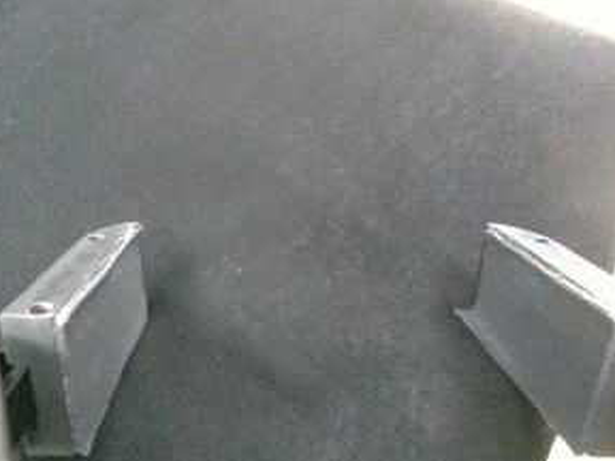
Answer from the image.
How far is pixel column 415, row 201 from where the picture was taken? It's 143 millimeters away.
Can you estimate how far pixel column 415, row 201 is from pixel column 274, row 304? I get 57 millimeters.
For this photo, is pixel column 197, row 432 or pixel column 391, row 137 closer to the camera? That would be pixel column 197, row 432.
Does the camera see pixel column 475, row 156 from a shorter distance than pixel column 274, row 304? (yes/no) no
